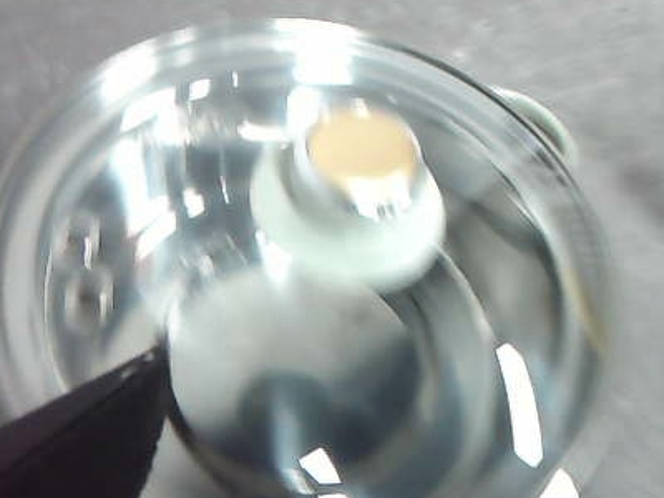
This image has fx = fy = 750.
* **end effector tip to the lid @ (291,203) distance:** 5.6in
